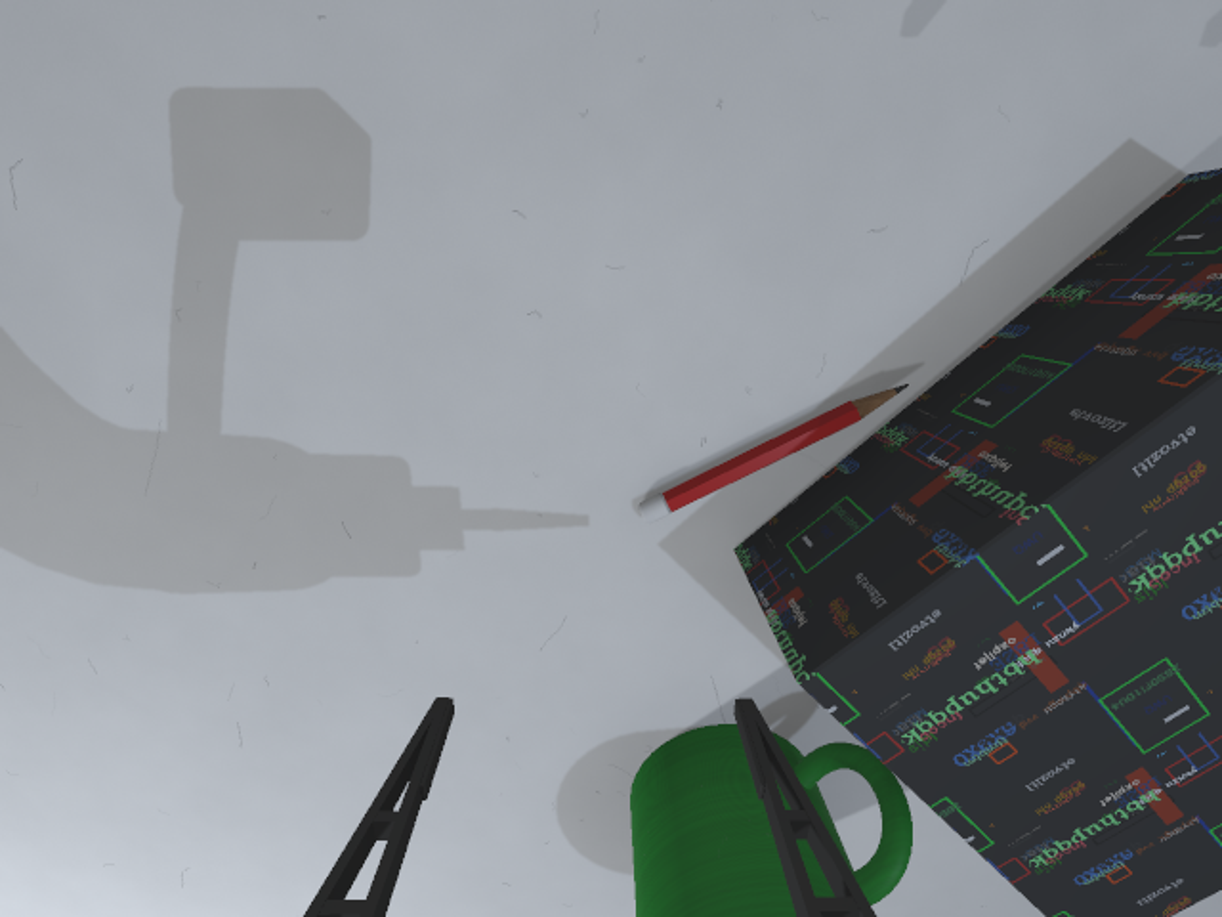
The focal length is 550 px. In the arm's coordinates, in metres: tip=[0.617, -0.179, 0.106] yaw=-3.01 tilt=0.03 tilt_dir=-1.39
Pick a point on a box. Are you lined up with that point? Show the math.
Box: pixel (1041, 579)
Going straight down, the gripper lands at: (597, 527)
Offset right in the picture: about 0.115 m
Offset up in the picture: about 0.024 m (measured parallel to the ground, though from here the point appears below the landing spot)
Picture right, in the arm's axes = (cos(yaw), sin(yaw)) = (cos(-3.01), sin(-3.01)) = (-0.991, -0.131)
Picture up, in the arm's axes = (-sin(yaw), cos(yaw)) = (0.131, -0.991)
Move = offset right * picture right + offset up * picture up = 0.115 * (-0.991, -0.131) + 0.024 * (0.131, -0.991) = (-0.111, -0.039) m
New position = tip + move = (0.617, -0.179) + (-0.111, -0.039) = (0.506, -0.218) m
Distance to move = sqrt((-0.111)^2 + (-0.039)^2) = 0.118 m
Lined up (within 0.02 m)? 0.118 >= 0.02, so no
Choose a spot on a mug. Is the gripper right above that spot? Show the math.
Mug: pixel (728, 835)
Going straight down, the gripper lands at: (597, 527)
Offset right in the picture: about 0.051 m
Offset up in the picture: about -0.102 m
Picture right, in the arm's axes = (cos(yaw), sin(yaw)) = (cos(-3.01), sin(-3.01)) = (-0.991, -0.131)
Picture up, in the arm's axes = (-sin(yaw), cos(yaw)) = (0.131, -0.991)
Move = offset right * picture right + offset up * picture up = 0.051 * (-0.991, -0.131) + (-0.102) * (0.131, -0.991) = (-0.064, 0.094) m
New position = tip + move = (0.617, -0.179) + (-0.064, 0.094) = (0.553, -0.085) m
Distance to move = sqrt((-0.064)^2 + 0.094^2) = 0.114 m
Lined up (within 0.02 m)? 0.114 >= 0.02, so no
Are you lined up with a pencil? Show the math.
Pencil: pixel (764, 455)
Going straight down, the gripper lands at: (597, 527)
Offset right in the picture: about 0.062 m
Offset up in the picture: about 0.034 m
Picture right, in the arm's axes = (cos(yaw), sin(yaw)) = (cos(-3.01), sin(-3.01)) = (-0.991, -0.131)
Picture up, in the arm's axes = (-sin(yaw), cos(yaw)) = (0.131, -0.991)
Move = offset right * picture right + offset up * picture up = 0.062 * (-0.991, -0.131) + 0.034 * (0.131, -0.991) = (-0.057, -0.042) m
New position = tip + move = (0.617, -0.179) + (-0.057, -0.042) = (0.560, -0.221) m
Distance to move = sqrt((-0.057)^2 + (-0.042)^2) = 0.071 m
Lined up (within 0.02 m)? 0.071 >= 0.02, so no
